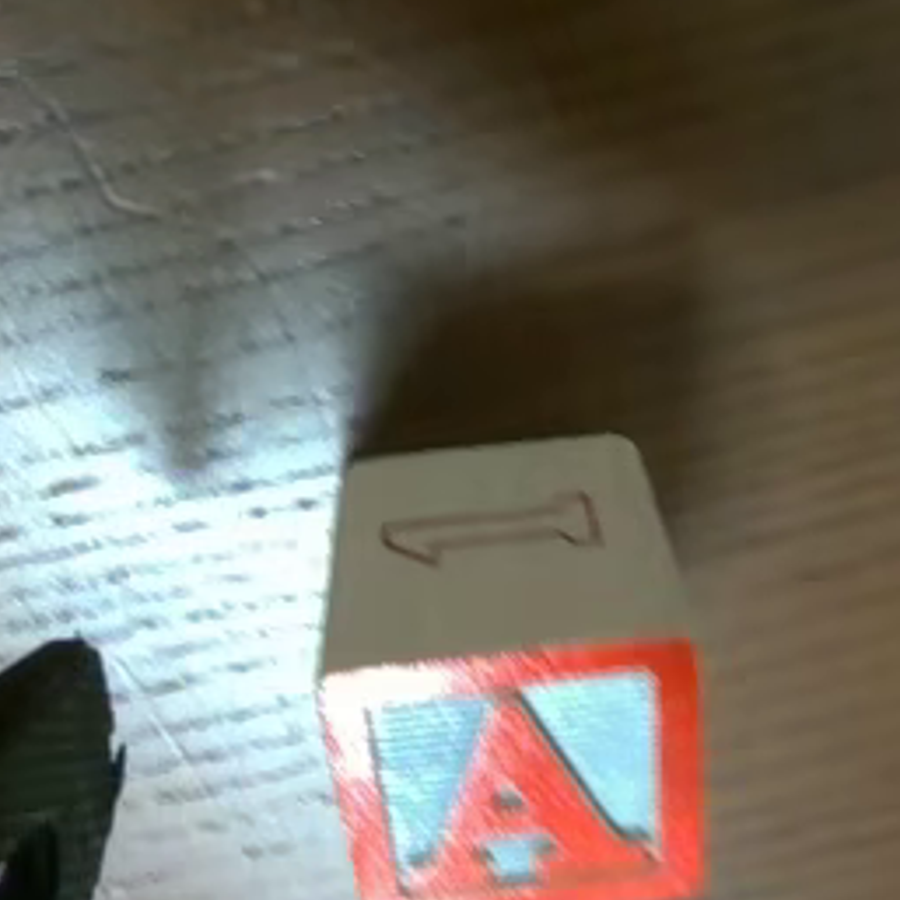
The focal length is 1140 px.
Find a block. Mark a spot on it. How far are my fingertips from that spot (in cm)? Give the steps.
Where the fingertips would meet: at (509, 727), depth ≈ 9.5 cm
Block: at (509, 681), depth ≈ 8.5 cm
Ahead = object depth - fingertip depth = 8.5 - 9.5 = -1.0 cm
Right of the fingertips ≈ 0.0 cm
Down from the fingertips ≈ -0.7 cm
Distance = sqrt(ahead^2 + right^2 + down^2) = sqrt((-1.0)^2 + 0.0^2 + (-0.7)^2) = 1.2 cm
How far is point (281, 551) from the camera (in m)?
0.115
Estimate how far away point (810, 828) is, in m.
0.137
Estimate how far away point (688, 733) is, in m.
0.089
